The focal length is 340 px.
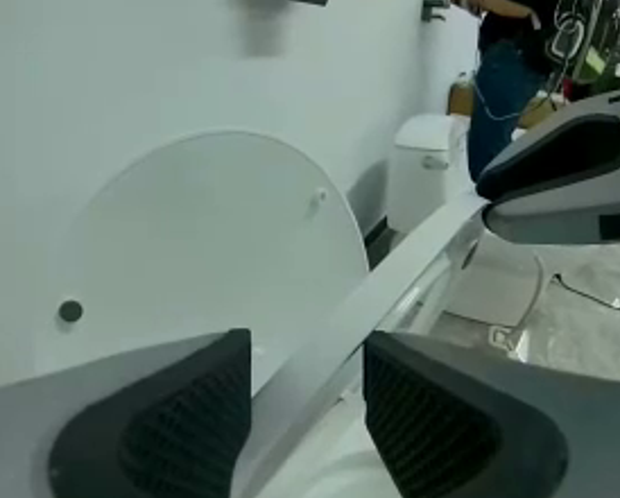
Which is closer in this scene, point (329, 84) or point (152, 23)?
point (152, 23)

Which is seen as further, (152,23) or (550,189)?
(152,23)

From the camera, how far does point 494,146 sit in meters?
1.19

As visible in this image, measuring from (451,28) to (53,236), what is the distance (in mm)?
2232

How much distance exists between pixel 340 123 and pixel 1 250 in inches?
35.04

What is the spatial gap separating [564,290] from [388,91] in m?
1.15

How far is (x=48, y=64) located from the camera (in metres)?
0.32

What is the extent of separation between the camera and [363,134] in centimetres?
114.0

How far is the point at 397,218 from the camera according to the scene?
1167mm

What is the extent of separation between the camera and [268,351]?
14.82 inches

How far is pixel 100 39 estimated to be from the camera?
360mm

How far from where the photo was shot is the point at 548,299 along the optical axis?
1296 mm

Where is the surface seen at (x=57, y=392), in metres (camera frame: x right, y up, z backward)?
(-0.050, -0.032, -0.061)

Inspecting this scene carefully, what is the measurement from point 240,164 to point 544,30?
133.4cm

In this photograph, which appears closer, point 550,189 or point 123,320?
point 550,189

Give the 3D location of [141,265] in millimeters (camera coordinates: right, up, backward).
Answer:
(-123, -16, -241)

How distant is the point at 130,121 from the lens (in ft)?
1.49
